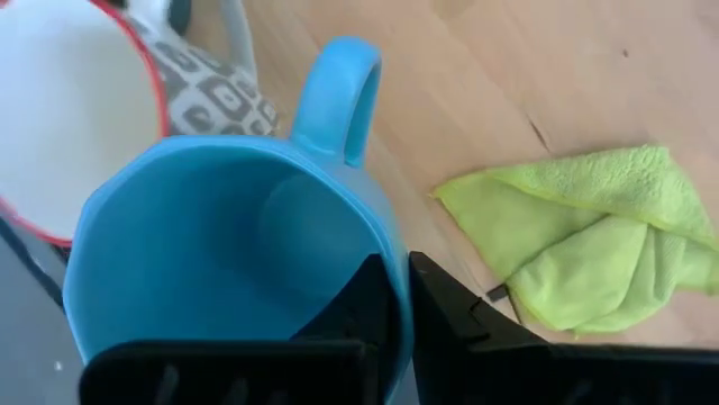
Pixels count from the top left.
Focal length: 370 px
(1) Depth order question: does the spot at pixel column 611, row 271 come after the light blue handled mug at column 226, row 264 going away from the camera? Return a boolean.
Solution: true
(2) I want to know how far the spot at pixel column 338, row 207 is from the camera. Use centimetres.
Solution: 14.2
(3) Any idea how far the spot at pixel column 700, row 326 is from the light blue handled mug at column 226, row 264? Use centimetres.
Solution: 39.5
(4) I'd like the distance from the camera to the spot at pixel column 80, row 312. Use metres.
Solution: 0.092
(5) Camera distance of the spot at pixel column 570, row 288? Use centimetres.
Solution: 31.5
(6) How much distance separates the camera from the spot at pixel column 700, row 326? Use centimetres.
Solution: 31.3
